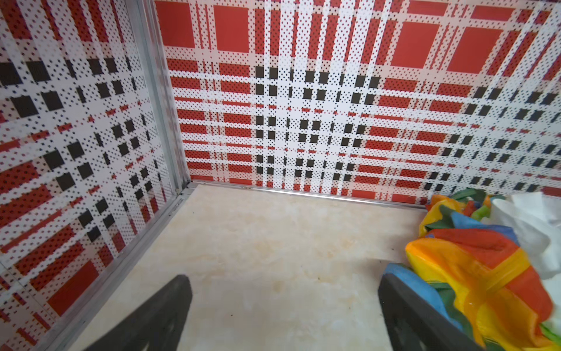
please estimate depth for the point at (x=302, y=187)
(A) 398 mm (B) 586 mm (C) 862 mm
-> (B) 586 mm
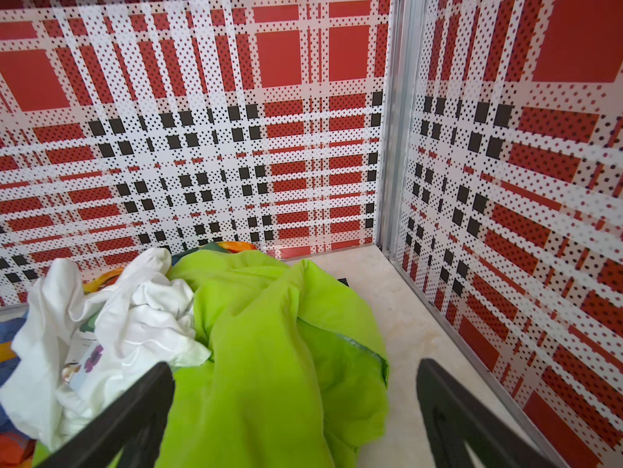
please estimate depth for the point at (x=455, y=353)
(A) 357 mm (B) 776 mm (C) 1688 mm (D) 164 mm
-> (A) 357 mm
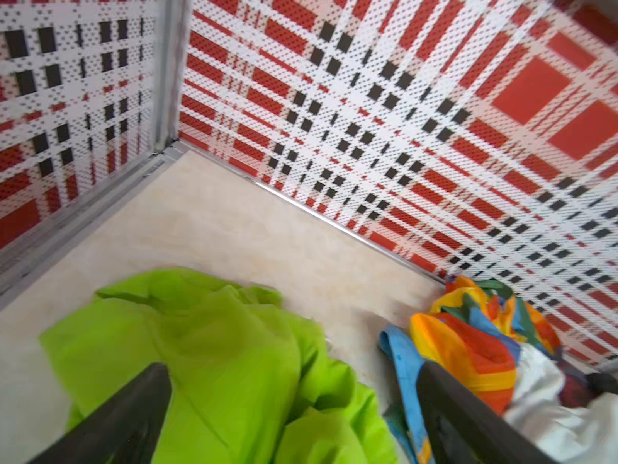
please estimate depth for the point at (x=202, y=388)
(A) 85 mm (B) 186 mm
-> (B) 186 mm
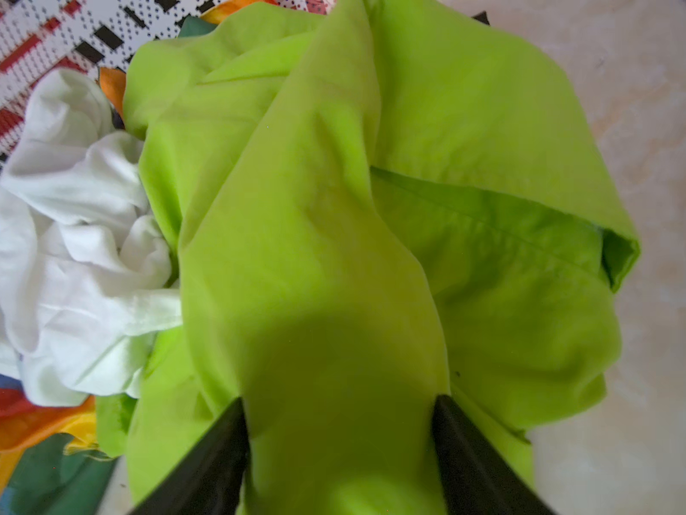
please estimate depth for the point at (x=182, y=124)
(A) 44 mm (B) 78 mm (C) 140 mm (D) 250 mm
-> (C) 140 mm
